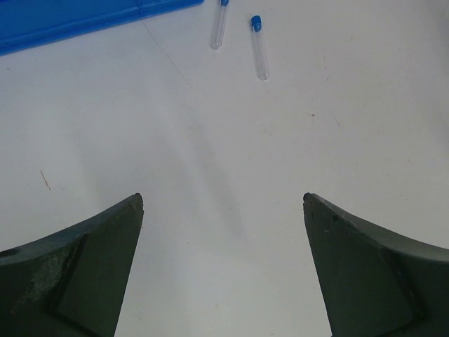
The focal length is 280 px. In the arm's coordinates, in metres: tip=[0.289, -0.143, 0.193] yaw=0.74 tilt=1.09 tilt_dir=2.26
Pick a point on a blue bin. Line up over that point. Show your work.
Blue bin: at (30, 22)
Going straight down, the gripper lands at: (211, 216)
Offset right in the image ≈ -0.203 m
Offset up in the image ≈ 0.211 m
Image right, in the arm's axes = (cos(yaw), sin(yaw)) = (cos(0.74), sin(0.74)) = (0.738, 0.674)
Image up, in the arm's axes = (-sin(yaw), cos(yaw)) = (-0.674, 0.738)
Move = offset right * image right + offset up * image up = -0.203 * (0.738, 0.674) + 0.211 * (-0.674, 0.738) = (-0.292, 0.019) m
Goal = tip + move = (0.289, -0.143) + (-0.292, 0.019) = (-0.003, -0.124) m
Length of the move = sqrt((-0.292)^2 + 0.019^2) = 0.293 m
Already lined up (within 0.02 m)? 0.293 >= 0.02, so no
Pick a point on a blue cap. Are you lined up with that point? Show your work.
Blue cap: at (256, 21)
Going straight down, the gripper lands at: (211, 216)
Offset right in the image ≈ 0.058 m
Offset up in the image ≈ 0.255 m
Image right, in the arm's axes = (cos(yaw), sin(yaw)) = (cos(0.74), sin(0.74)) = (0.738, 0.674)
Image up, in the arm's axes = (-sin(yaw), cos(yaw)) = (-0.674, 0.738)
Move = offset right * image right + offset up * image up = 0.058 * (0.738, 0.674) + 0.255 * (-0.674, 0.738) = (-0.129, 0.227) m
Goal = tip + move = (0.289, -0.143) + (-0.129, 0.227) = (0.160, 0.084) m
Length of the move = sqrt((-0.129)^2 + 0.227^2) = 0.261 m
Lined up (within 0.02 m)? 0.261 >= 0.02, so no
